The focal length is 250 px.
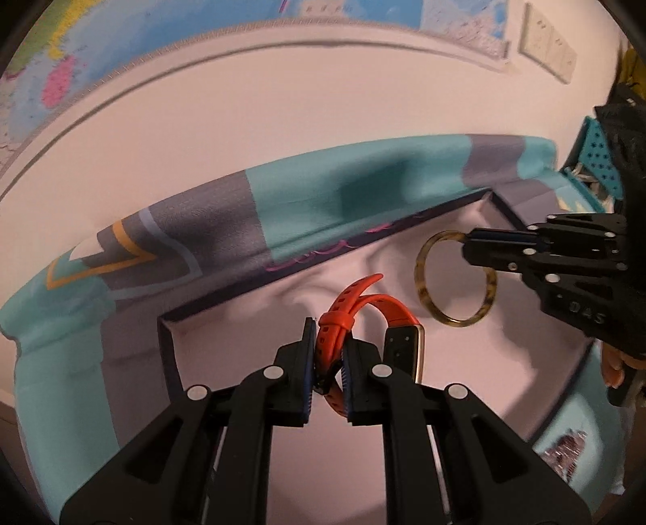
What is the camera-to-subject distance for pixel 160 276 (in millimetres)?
191

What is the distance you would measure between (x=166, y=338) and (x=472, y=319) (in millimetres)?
199

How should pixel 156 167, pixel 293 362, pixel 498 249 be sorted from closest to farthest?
1. pixel 293 362
2. pixel 498 249
3. pixel 156 167

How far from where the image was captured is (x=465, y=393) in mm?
60

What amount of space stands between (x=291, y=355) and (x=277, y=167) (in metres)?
0.147

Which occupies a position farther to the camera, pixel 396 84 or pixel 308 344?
pixel 396 84

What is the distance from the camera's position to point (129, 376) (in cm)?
12.4

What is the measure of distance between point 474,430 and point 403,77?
0.781 ft

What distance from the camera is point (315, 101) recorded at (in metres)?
0.161

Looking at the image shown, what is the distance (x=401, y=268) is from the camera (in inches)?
6.99

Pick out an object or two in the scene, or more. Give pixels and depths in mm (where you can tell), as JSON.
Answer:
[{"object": "orange watch", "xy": [355, 307], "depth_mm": 113}, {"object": "bangle", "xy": [424, 291]}, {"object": "open dark-rimmed box", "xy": [283, 279], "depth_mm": 155}, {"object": "teal perforated container", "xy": [598, 157]}]

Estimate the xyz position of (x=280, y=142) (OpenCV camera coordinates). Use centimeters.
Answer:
(-3.5, -9.3, 17.8)

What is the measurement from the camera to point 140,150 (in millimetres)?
128

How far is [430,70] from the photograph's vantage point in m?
0.164

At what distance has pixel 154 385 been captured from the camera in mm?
124

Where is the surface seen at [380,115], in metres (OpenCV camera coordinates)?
(0.049, -0.129, 0.190)

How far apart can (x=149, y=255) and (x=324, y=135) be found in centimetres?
18.1

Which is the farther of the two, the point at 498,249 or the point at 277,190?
the point at 277,190
